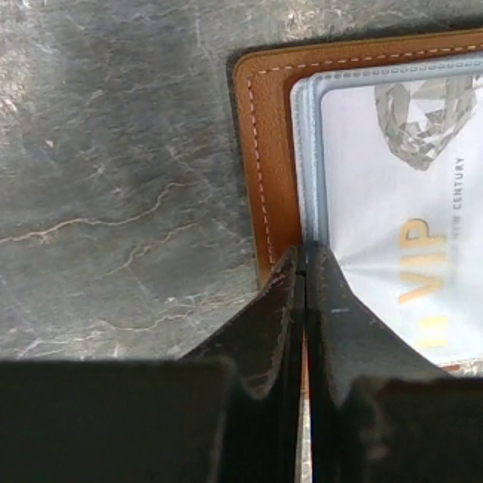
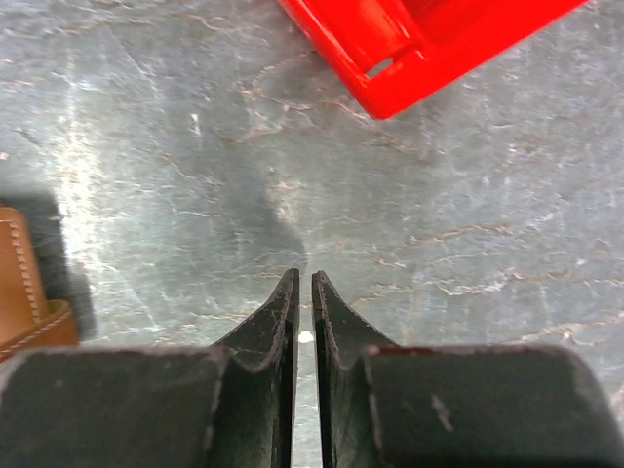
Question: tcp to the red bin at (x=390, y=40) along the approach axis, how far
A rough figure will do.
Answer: 0.04 m

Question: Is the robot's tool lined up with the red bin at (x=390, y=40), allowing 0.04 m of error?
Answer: no

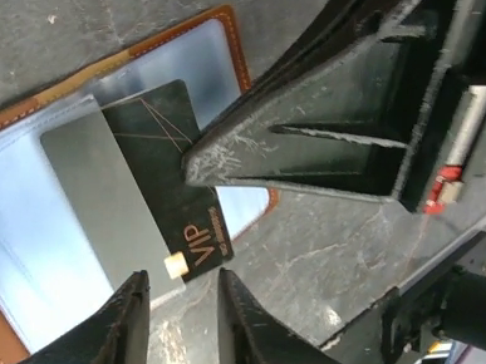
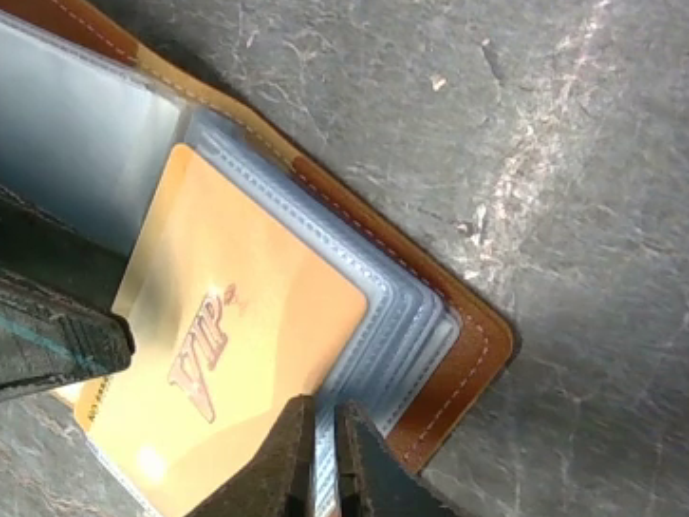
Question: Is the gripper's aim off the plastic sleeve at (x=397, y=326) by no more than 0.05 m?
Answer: yes

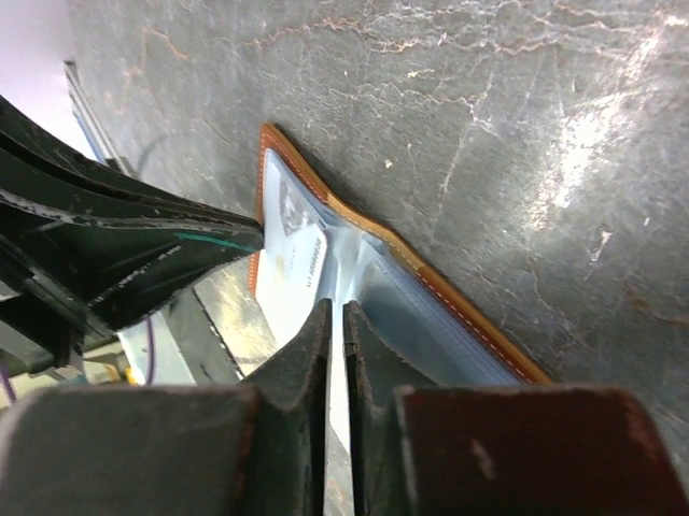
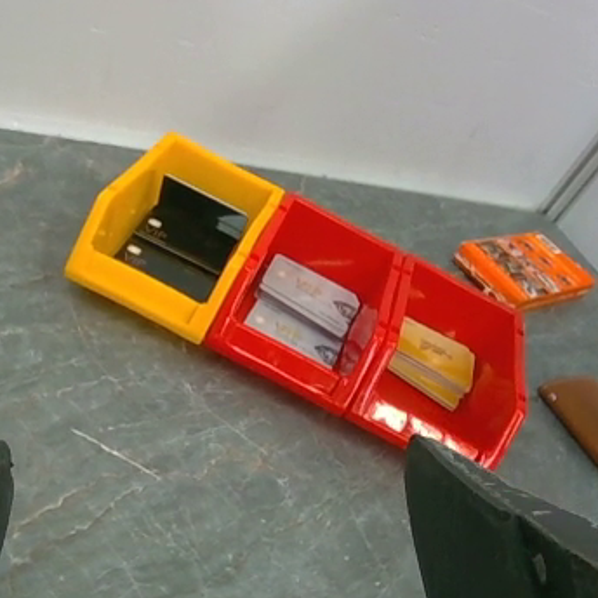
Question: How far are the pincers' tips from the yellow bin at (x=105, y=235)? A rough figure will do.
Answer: 0.42 m

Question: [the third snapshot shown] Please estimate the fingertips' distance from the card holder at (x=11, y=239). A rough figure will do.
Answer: 0.06 m

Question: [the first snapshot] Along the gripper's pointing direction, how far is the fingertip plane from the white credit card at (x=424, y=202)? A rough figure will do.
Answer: 0.01 m

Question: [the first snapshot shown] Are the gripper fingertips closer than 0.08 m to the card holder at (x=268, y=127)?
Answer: yes

